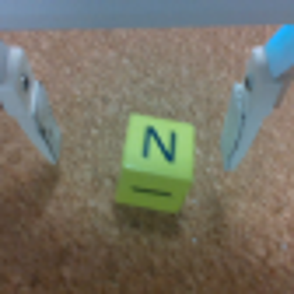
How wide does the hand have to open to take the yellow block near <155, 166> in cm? around 3.0cm
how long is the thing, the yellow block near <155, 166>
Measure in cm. around 4.7cm
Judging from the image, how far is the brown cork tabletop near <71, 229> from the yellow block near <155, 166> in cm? around 5.5cm
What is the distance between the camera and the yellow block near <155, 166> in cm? around 16.6cm
